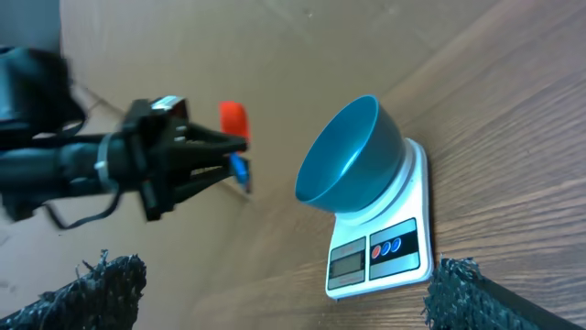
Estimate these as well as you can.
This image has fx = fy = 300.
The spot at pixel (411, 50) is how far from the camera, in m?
The spot at pixel (411, 50) sits about 0.556 meters away.
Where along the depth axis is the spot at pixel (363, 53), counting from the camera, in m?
That's 0.589 meters.
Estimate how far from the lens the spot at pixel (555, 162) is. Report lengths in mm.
Roughly 244 millimeters from the viewpoint.
